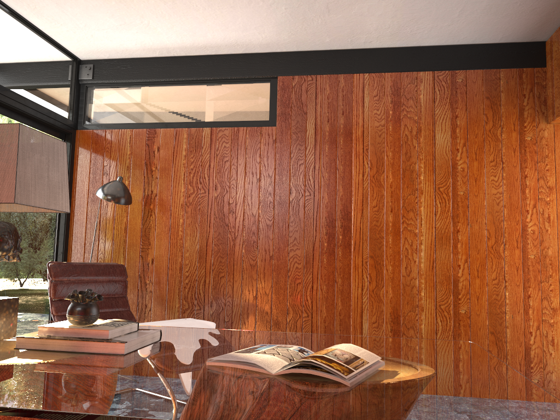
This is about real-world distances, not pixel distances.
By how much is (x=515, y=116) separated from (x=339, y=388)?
10.1 feet

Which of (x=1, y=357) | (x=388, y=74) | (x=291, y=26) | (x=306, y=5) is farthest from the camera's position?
(x=388, y=74)

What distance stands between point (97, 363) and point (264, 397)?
0.55 metres

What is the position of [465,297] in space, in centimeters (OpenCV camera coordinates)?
(132, 62, 345)

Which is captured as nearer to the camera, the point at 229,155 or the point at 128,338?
the point at 128,338

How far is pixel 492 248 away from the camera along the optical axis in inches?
136

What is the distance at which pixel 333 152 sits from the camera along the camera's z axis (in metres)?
3.70

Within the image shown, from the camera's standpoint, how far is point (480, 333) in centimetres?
341

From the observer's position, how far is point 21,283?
11.5 feet

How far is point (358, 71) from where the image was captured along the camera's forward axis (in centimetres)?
374

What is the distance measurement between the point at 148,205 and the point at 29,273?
988 mm

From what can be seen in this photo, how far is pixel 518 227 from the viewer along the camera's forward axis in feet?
11.3

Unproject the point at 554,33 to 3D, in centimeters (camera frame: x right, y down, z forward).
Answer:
(192, -124, 340)

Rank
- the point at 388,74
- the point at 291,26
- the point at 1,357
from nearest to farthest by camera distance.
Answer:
the point at 1,357
the point at 291,26
the point at 388,74

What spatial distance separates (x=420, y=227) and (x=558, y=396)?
1453 millimetres

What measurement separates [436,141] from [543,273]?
1.19m

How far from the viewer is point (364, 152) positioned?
3667mm

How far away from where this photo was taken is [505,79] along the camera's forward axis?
141 inches

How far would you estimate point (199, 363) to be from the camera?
1.37 metres

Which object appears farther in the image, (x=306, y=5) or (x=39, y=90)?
(x=39, y=90)

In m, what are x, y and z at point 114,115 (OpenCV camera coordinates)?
(-1.38, -0.79, 4.05)

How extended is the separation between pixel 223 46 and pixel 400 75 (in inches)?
54.3

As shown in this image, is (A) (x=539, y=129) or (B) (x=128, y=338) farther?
(A) (x=539, y=129)
